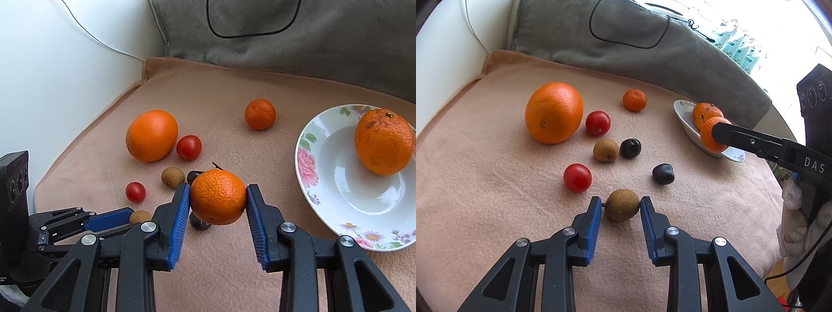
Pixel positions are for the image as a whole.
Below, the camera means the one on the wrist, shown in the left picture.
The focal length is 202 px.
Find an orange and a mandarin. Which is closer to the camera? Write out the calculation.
Orange: pixel (384, 143), depth ~ 13.5 cm
Mandarin: pixel (218, 197), depth ~ 10.6 cm
Depths: 10.6 < 13.5
Closer to the camera: mandarin
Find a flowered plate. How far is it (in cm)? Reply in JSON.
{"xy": [312, 161], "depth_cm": 18.2}
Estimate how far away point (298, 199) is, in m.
0.18
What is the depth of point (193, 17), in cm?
34.9
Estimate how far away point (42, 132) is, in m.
0.29
